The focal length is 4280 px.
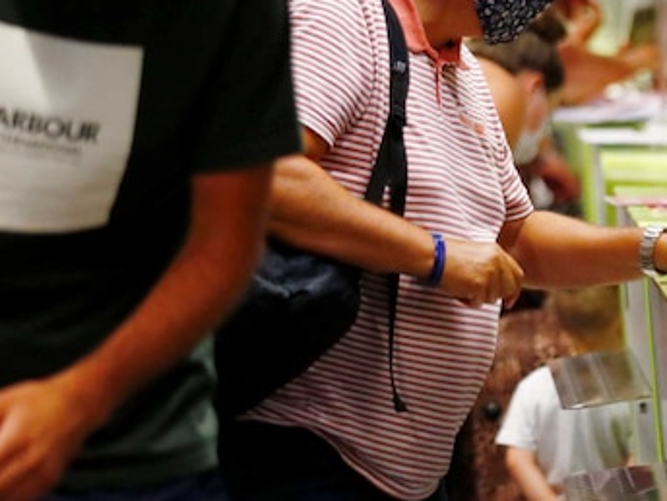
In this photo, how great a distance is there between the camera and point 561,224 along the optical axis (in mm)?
6250

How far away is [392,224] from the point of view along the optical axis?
17.4 ft

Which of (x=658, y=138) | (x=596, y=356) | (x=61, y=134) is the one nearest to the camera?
(x=61, y=134)

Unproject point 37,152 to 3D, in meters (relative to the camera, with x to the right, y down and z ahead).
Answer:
(-0.26, -0.09, 3.85)

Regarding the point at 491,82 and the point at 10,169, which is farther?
the point at 491,82

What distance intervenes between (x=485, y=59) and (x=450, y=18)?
2215mm

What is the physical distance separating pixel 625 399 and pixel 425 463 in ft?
3.29

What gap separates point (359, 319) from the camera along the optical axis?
5594mm

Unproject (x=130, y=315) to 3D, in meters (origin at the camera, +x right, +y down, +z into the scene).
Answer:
(-0.19, 0.06, 3.94)

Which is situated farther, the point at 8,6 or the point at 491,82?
the point at 491,82

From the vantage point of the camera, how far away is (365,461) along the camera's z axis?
5545 mm

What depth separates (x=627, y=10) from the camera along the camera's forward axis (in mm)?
19811

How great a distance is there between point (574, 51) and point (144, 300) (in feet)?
31.7

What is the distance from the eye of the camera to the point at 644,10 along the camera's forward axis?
15553mm

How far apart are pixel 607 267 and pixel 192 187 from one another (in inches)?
90.7

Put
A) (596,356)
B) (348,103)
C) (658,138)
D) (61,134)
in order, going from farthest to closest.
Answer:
1. (658,138)
2. (596,356)
3. (348,103)
4. (61,134)

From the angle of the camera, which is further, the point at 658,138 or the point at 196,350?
the point at 658,138

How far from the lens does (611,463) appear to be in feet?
28.1

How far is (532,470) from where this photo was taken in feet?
28.0

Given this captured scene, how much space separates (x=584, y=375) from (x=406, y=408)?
1.28 metres

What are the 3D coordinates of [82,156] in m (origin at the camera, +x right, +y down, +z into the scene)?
(-0.23, -0.08, 3.86)

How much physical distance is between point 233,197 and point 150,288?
5.6 inches

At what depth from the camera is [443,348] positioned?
566 cm
